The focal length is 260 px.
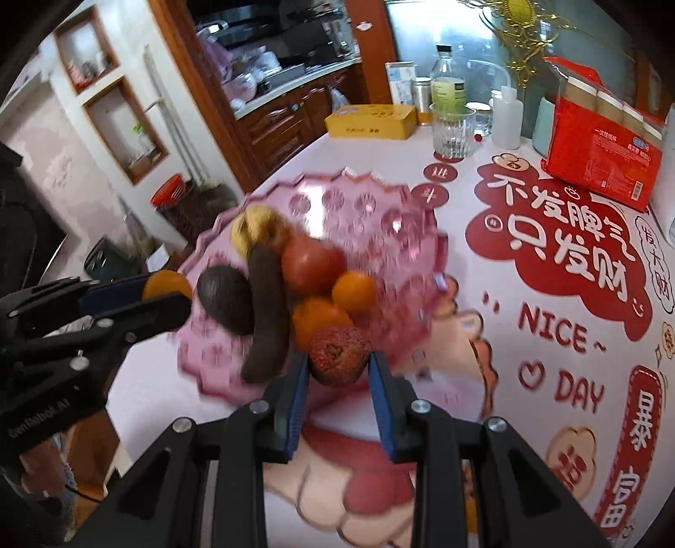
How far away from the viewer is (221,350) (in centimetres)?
22.3

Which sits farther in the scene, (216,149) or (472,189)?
(216,149)

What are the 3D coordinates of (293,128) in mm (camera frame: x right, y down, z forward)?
(-267, -967, 1303)

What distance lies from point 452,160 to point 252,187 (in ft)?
3.453

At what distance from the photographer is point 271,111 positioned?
44.29 inches

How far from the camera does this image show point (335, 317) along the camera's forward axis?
0.619ft

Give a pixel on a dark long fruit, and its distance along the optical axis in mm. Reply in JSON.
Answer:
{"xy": [266, 316], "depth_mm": 220}

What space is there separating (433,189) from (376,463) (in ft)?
1.142

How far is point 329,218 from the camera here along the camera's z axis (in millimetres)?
305

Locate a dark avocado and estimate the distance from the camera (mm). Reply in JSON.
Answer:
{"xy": [226, 299], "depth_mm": 220}

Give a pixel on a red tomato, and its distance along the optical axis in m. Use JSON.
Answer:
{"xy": [312, 266], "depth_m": 0.230}

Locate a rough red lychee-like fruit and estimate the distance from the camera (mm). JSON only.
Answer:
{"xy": [338, 356], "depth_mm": 113}

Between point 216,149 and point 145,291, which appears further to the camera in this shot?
point 216,149

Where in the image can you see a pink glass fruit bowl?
[371,211]

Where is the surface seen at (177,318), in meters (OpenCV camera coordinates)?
(-0.082, 0.014, 0.112)

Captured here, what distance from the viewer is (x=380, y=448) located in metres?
0.182

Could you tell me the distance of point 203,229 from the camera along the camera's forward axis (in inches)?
47.19

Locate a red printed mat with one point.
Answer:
[570, 261]

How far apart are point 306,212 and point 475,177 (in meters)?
0.271

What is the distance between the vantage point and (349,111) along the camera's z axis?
1.573ft

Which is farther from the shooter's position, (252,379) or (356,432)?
(356,432)

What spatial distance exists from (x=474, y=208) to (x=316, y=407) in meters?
0.311

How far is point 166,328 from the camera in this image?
107 mm
